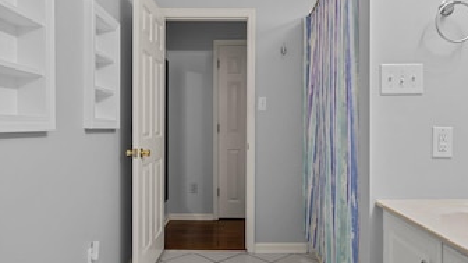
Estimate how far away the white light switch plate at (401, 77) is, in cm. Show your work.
Endpoints: (379, 79), (424, 79)
True span ≈ 18.1 cm
Span in pixels = 424 - 379 = 45 px
Focal length ≈ 360 px
Depth = focal length * true span / span in pixels = 360 * 18.1 / 45 = 144.8 cm
